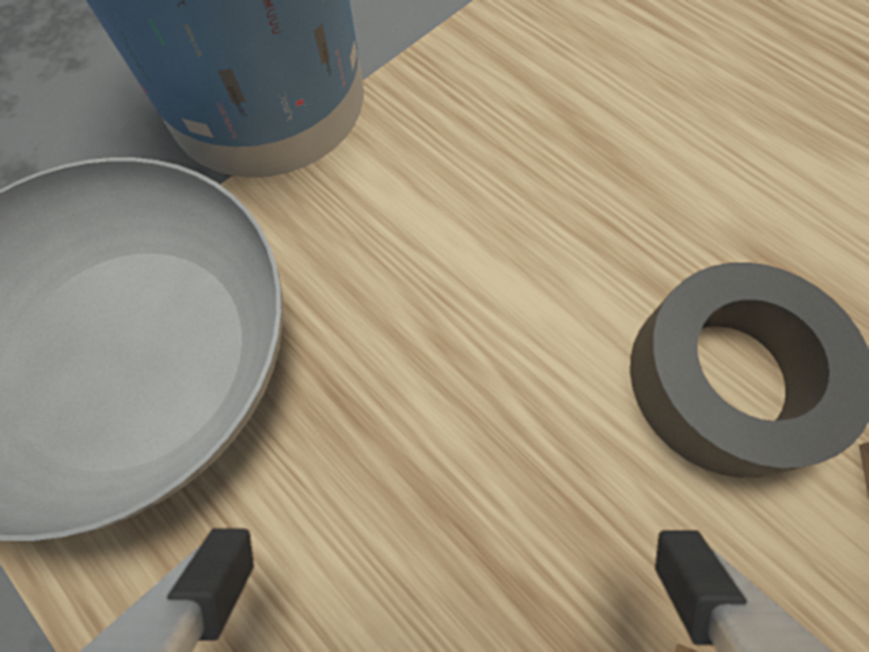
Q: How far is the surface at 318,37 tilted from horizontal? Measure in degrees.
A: Approximately 90 deg.
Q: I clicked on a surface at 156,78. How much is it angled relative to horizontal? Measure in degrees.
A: Approximately 90 deg.
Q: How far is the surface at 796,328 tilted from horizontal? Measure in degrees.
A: Approximately 90 deg.
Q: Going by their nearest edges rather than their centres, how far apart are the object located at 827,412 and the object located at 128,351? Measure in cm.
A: Approximately 9.3 cm.
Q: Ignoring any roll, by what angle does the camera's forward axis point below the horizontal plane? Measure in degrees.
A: Approximately 68 deg.
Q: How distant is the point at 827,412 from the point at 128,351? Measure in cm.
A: Approximately 18.4 cm.
